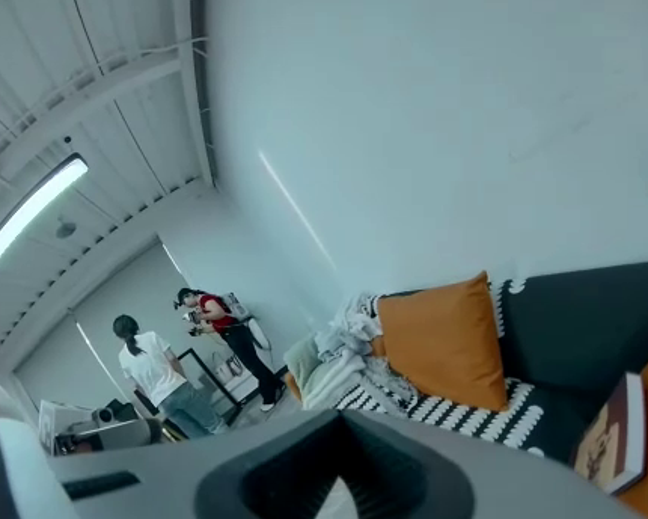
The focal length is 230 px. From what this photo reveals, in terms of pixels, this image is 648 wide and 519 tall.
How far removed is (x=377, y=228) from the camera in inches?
36.53

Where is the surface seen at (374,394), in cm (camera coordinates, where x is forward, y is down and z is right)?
(74.8, 50.6, 18.8)

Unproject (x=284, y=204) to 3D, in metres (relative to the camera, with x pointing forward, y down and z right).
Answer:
(1.612, -0.390, -0.282)

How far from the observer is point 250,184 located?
78.25 inches

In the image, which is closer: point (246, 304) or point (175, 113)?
point (175, 113)

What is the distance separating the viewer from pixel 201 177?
298.8 cm

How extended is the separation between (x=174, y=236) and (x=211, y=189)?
2.624ft

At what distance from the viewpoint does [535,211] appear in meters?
0.400

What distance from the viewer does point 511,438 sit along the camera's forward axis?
12.59 inches

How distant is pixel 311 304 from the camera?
244.5cm

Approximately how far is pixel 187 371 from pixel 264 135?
2599 mm

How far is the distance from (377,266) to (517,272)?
2.057 ft

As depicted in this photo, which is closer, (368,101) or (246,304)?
(368,101)

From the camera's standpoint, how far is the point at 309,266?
71.97 inches

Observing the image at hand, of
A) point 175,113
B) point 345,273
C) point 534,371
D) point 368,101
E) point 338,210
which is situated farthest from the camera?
point 175,113

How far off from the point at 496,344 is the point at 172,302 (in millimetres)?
3277

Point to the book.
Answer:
[615,436]

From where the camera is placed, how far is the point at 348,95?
0.688m
